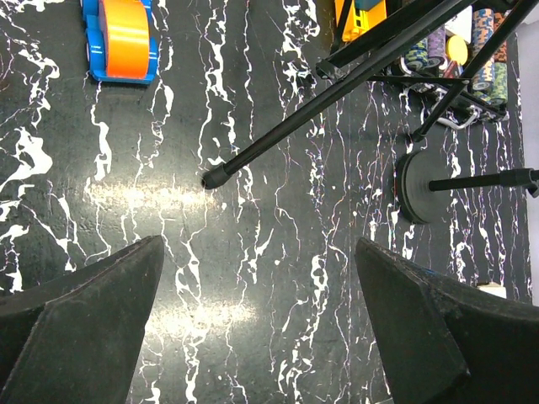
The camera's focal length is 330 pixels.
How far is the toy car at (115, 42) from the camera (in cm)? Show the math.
True span ≈ 5.6 cm
Edge pixels: (87, 42), (156, 42)
Span in the image = 156 − 87 = 69 px
Depth = focal length × true span ÷ span in the image = 330 × 5.6 ÷ 69 = 26.8 cm
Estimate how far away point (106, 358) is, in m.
0.096
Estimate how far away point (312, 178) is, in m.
0.411
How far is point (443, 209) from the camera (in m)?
0.515
